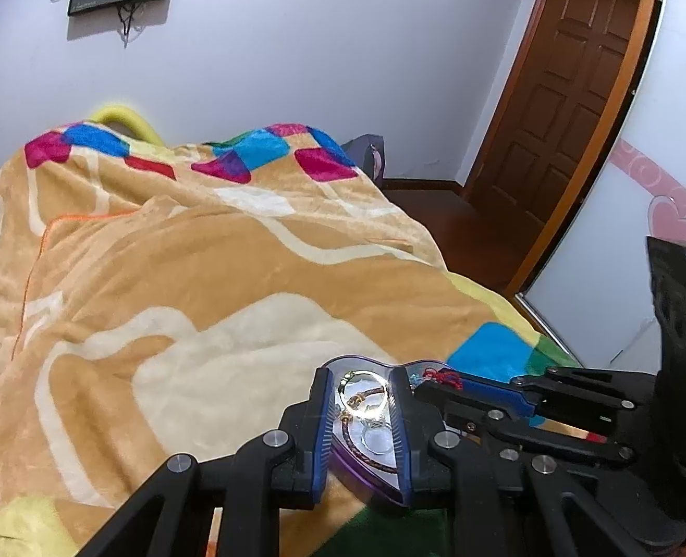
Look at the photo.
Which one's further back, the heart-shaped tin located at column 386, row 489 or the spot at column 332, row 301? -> the spot at column 332, row 301
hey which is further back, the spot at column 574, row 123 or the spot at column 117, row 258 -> the spot at column 574, row 123
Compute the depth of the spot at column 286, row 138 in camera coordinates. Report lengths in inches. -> 25.3 inches
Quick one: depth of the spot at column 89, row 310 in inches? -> 7.7 inches
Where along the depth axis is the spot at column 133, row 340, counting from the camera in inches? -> 7.6 inches
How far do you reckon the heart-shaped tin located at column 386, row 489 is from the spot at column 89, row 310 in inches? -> 9.7 inches
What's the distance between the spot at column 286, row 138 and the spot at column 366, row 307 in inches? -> 20.3 inches
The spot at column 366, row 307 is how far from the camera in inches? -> 10.7 inches
